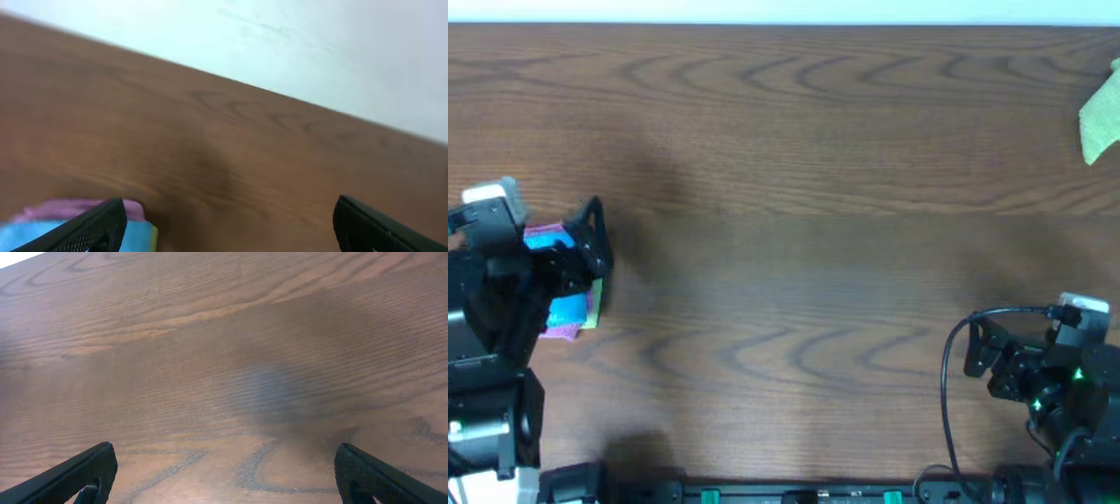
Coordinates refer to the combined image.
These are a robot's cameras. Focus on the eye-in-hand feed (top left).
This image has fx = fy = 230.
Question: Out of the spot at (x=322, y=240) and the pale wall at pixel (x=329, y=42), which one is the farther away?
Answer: The pale wall at pixel (x=329, y=42)

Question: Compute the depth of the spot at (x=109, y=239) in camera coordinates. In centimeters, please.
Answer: 8.4 centimeters

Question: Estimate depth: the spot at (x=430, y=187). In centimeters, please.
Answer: 57.4 centimeters

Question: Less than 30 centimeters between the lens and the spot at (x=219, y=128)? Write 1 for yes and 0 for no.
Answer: 0

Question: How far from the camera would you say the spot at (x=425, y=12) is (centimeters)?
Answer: 52.2 centimeters

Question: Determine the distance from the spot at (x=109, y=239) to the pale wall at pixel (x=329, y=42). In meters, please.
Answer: 0.630 meters

